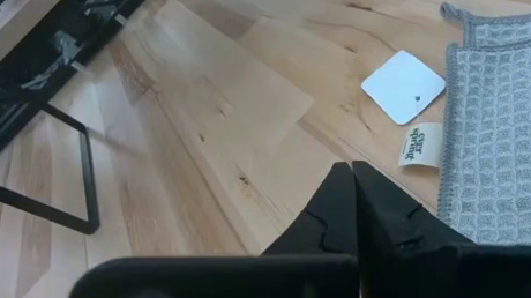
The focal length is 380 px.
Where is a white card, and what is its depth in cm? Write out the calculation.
Pixel: (403, 81)
Opposite edges: (381, 107), (425, 64)
Size in pixels = sqrt((425 - 381)^2 + (107 - 64)^2) = 62 px
Actual size ≈ 3.6 cm
Depth = focal length * actual size / size in pixels = 380 * 3.6 / 62 = 22.1 cm
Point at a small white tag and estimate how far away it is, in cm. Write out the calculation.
Pixel: (424, 138)
Opposite edges: (404, 143), (440, 145)
Size in pixels = sqrt((440 - 404)^2 + (145 - 143)^2) = 36 px
Actual size ≈ 1.9 cm
Depth = focal length * actual size / size in pixels = 380 * 1.9 / 36 = 20.1 cm
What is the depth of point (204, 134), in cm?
31.5
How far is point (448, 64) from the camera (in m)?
0.20
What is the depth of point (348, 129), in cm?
22.9
